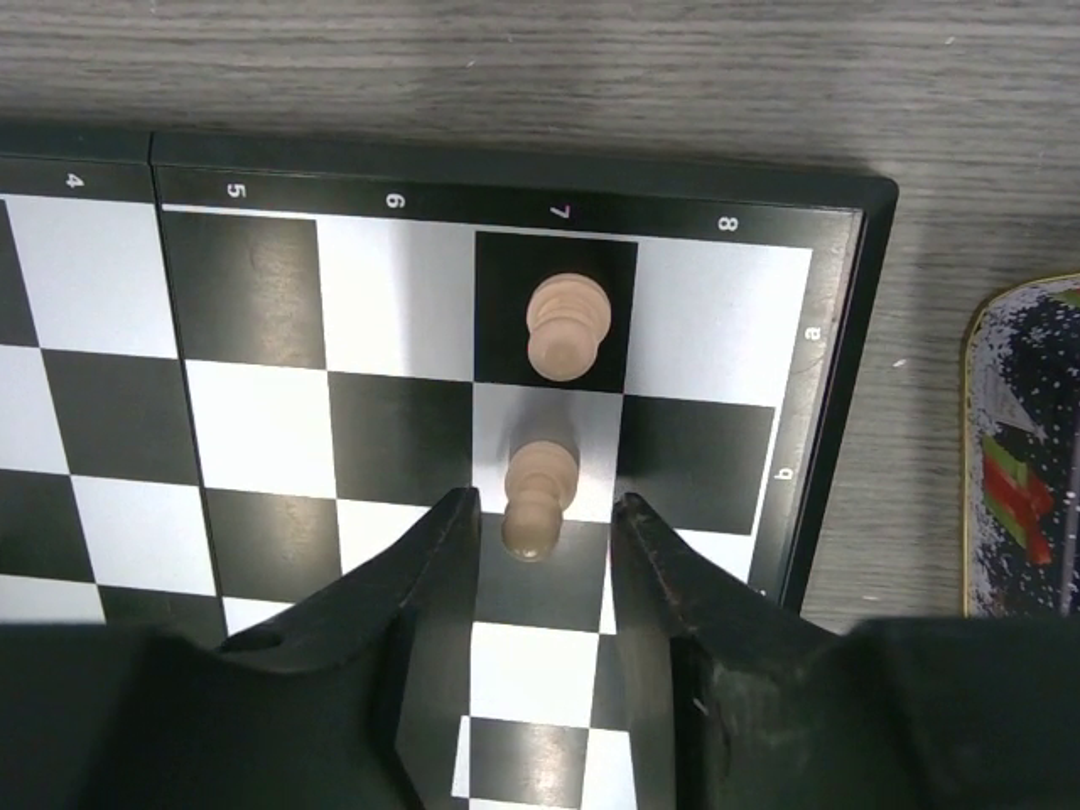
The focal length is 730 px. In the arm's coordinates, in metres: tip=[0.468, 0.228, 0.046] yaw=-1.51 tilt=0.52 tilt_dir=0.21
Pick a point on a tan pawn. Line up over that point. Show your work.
Tan pawn: pixel (537, 493)
Where the gripper would land: (539, 502)
Offset right in the image ≈ -0.001 m
Offset up in the image ≈ 0.004 m
Image right, in the arm's axes = (cos(yaw), sin(yaw)) = (cos(-1.51), sin(-1.51)) = (0.061, -0.998)
Image up, in the arm's axes = (-sin(yaw), cos(yaw)) = (0.998, 0.061)
Move = offset right · image right + offset up · image up = -0.001 · (0.061, -0.998) + 0.004 · (0.998, 0.061) = (0.004, 0.001) m
Goal = tip + move = (0.468, 0.228) + (0.004, 0.001) = (0.472, 0.229) m
Distance to move = √(0.004² + 0.001²) = 0.004 m
Lined up before moving (within 0.02 m)? 0.004 < 0.02, so yes
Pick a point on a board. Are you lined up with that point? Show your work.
Board: pixel (846, 338)
Where the gripper would land: (539, 502)
Offset right in the image ≈ 0.059 m
Offset up in the image ≈ 0.032 m
Image right, in the arm's axes = (cos(yaw), sin(yaw)) = (cos(-1.51), sin(-1.51)) = (0.061, -0.998)
Image up, in the arm's axes = (-sin(yaw), cos(yaw)) = (0.998, 0.061)
Move = offset right · image right + offset up · image up = 0.059 · (0.061, -0.998) + 0.032 · (0.998, 0.061) = (0.036, -0.057) m
Goal = tip + move = (0.468, 0.228) + (0.036, -0.057) = (0.504, 0.171) m
Distance to move = √(0.036² + (-0.057)²) = 0.067 m
Lined up (within 0.02 m)? 0.067 ≥ 0.02, so no
